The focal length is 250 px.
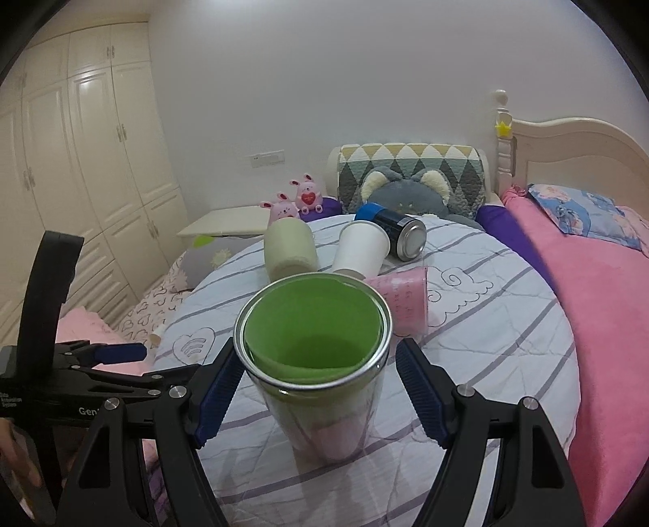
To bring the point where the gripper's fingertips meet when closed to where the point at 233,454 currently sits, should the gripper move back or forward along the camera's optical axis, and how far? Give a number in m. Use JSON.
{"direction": "forward", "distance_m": 0.030}

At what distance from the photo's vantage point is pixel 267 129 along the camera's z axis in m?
1.233

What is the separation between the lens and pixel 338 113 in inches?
41.60

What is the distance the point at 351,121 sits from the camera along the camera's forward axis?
1.060 metres

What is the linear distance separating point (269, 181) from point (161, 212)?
3.096 feet

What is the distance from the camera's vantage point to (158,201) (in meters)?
1.586

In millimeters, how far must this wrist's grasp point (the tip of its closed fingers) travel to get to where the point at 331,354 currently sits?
7

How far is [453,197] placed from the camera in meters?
0.842

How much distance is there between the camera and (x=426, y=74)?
774 mm

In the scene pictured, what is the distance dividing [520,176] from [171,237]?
7.677ft

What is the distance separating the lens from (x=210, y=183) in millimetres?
1619

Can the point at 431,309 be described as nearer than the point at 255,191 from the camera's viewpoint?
Yes

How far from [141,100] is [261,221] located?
1482mm

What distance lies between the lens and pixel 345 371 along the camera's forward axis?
0.270ft

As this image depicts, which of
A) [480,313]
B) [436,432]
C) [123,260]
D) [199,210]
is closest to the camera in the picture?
[436,432]

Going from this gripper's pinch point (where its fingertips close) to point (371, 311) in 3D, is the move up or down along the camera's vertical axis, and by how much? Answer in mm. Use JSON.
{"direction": "up", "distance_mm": 22}

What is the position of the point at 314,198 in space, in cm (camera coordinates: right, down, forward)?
(-1.9, -31.7, 96.6)

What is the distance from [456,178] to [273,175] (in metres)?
1.028

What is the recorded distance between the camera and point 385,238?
0.319 m

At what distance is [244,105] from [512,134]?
1.422 meters

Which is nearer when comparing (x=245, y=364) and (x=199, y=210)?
(x=245, y=364)

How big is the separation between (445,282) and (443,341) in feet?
0.329

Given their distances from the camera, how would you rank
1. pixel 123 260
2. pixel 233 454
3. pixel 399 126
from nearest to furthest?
1. pixel 233 454
2. pixel 399 126
3. pixel 123 260

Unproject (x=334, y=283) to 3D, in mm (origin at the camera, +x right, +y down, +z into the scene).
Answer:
(7, 3, 121)

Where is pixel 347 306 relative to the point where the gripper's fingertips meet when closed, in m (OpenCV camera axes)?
(0.012, -0.023, -0.010)

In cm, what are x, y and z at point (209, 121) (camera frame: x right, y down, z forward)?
(-72.9, -103.5, 129.7)

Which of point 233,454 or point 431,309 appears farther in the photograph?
point 431,309
